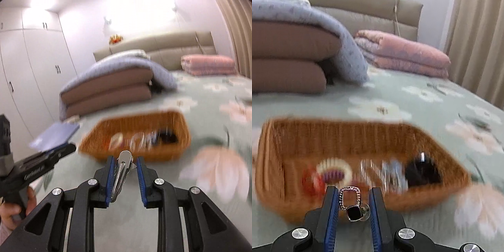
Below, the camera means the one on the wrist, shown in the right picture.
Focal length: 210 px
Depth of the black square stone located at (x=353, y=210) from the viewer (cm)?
11.5 cm.
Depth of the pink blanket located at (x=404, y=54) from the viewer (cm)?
132.1 cm.
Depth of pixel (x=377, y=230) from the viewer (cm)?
8.4 cm.
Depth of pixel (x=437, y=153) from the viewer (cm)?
35.8 cm.
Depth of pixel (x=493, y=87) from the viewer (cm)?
174.2 cm.
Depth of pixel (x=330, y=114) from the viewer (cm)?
52.6 cm.
